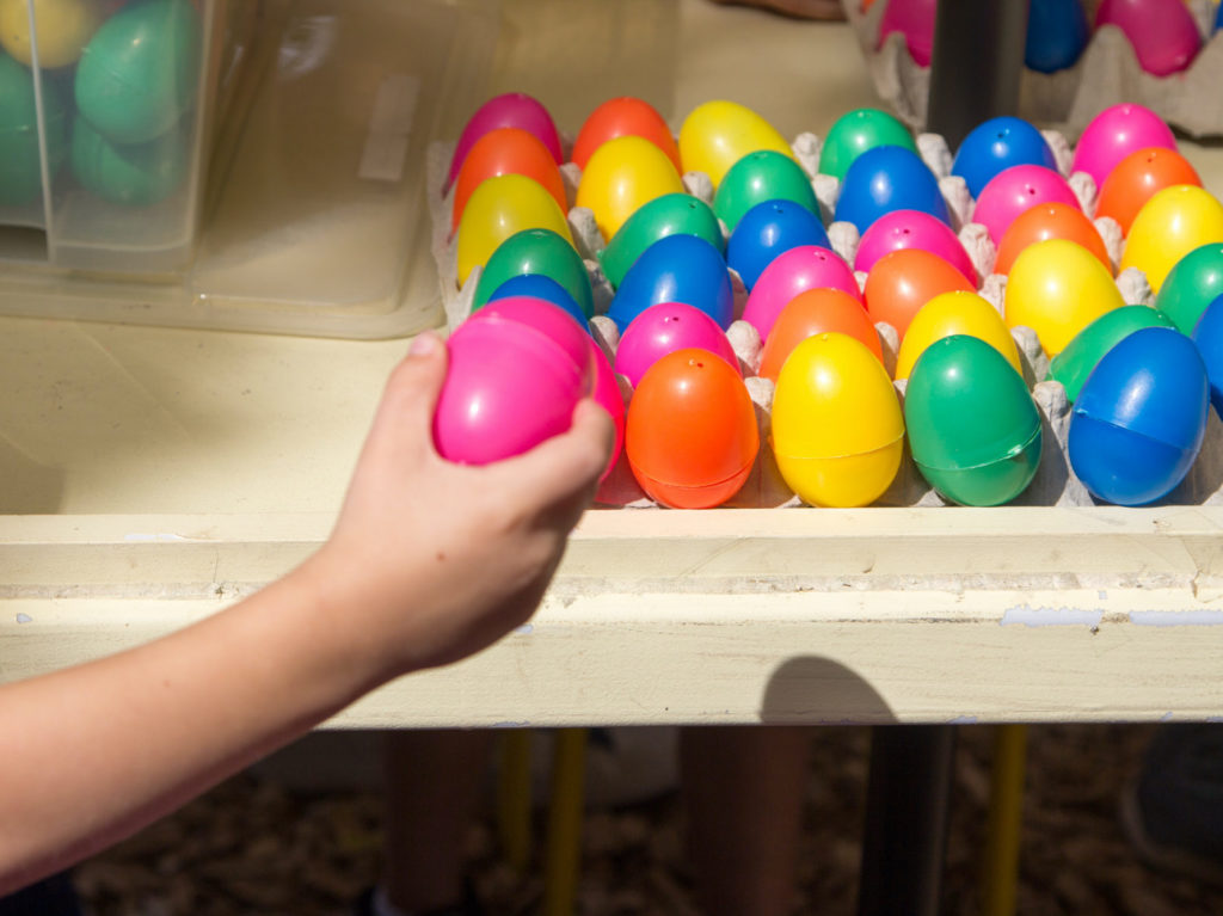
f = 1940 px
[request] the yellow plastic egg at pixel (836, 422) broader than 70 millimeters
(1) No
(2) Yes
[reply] 1
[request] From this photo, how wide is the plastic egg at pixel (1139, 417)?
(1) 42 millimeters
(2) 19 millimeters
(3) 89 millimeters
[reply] 1
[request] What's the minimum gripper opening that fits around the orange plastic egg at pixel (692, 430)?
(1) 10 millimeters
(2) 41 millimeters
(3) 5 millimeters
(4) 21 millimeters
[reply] 2
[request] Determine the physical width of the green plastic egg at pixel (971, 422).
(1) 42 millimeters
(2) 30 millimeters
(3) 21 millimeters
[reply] 1
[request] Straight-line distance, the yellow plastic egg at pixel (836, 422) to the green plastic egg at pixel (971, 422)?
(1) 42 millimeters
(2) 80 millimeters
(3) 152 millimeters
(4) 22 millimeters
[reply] 1
